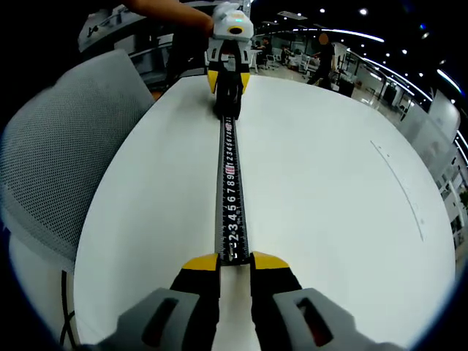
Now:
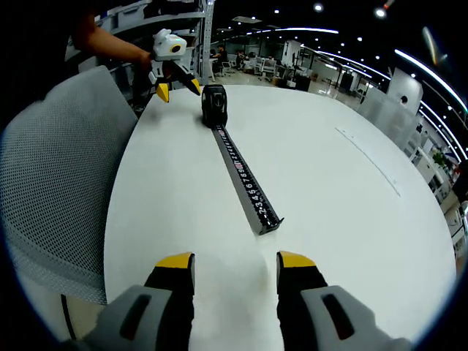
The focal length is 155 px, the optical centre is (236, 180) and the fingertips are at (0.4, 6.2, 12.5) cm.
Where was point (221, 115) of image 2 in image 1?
[233, 107]
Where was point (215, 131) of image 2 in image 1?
[222, 123]
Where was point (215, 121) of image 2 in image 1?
[225, 112]
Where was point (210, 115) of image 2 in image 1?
[221, 105]
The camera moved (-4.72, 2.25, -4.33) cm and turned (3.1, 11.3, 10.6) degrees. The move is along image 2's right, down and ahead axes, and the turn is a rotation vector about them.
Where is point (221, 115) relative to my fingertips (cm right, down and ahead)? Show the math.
Same point in image 1: (233, 107)
Lens distortion: small
Corrected for the turn = (233, 107) rotated by (-3.1, -11.3, -10.6) degrees = (190, 119)
Shift in x = 190 - 221 = -31 px
Pixels from centre = 190 - 236 = -46 px
Depth = (focal length · move right - pixels from centre · move ahead) / shift = (155 · (-4.72) - (-46) · (-4.33)) / (-31) = (-731.6 - 199.18) / (-31) = -930.78 / (-31) = 30.0 cm
Right of the camera ≈ -3.2 cm
Down from the camera ≈ -13.5 cm
Offset = (right, down, depth) - fingertips = (-3.2, -13.5, 30.0) - (0.4, 6.2, 12.5) = (-3.6, -19.7, 17.5) cm
Between the fingers? no
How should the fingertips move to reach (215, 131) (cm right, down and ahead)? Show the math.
Same point in image 1: (222, 123)
Lens distortion: small
Corrected for the turn = (222, 123) rotated by (-3.1, -11.3, -10.6) degrees = (181, 137)
Shift in x = 181 - 215 = -34 px
Pixels from centre = 181 - 236 = -55 px
Depth = (focal length · move right - pixels from centre · move ahead) / shift = (155 · (-4.72) - (-55) · (-4.33)) / (-34) = (-731.6 - 238.15) / (-34) = -969.75 / (-34) = 28.5 cm
Right of the camera ≈ -4.1 cm
Down from the camera ≈ -9.5 cm
Offset = (right, down, depth) - fingertips = (-4.1, -9.5, 28.5) - (0.4, 6.2, 12.5) = (-4.5, -15.7, 16.0) cm
Between the fingers? no
